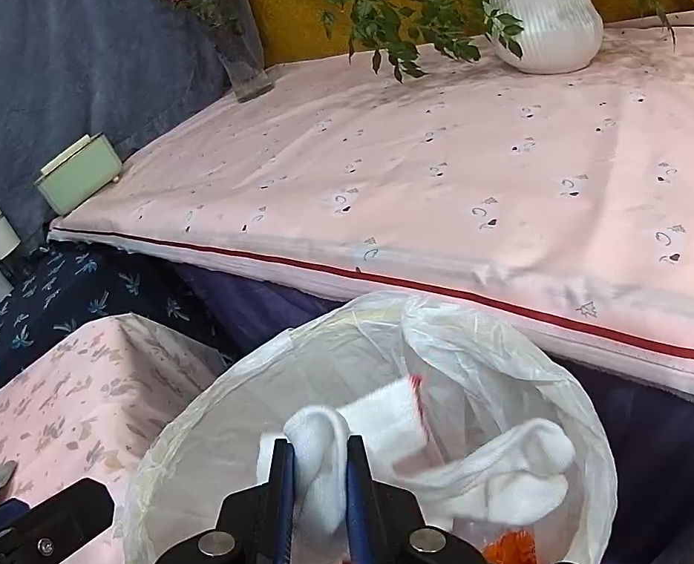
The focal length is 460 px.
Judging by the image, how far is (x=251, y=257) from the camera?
390mm

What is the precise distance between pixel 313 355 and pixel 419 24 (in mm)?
440

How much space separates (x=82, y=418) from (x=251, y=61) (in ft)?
3.114

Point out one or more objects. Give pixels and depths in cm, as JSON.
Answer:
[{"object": "bin", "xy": [191, 436], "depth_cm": 26.8}, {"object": "white sock", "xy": [496, 473], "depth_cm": 13.2}]

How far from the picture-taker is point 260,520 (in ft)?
0.274

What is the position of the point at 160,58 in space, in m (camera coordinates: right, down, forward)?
(-0.470, -0.605, 1.040)

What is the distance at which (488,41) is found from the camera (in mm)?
505

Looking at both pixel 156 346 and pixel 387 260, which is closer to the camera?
pixel 387 260

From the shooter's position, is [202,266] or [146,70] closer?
[202,266]

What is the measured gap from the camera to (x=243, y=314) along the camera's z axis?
2.799 ft

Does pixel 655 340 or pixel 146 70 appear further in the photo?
pixel 146 70

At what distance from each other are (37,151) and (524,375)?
1.137m

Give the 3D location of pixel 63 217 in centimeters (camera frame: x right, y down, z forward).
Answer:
(-62.6, -16.3, 88.4)

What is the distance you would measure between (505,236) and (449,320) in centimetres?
6.7

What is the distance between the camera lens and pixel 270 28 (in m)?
1.059

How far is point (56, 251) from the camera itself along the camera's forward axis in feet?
3.145

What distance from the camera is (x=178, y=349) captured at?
543 mm

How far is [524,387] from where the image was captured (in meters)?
0.218
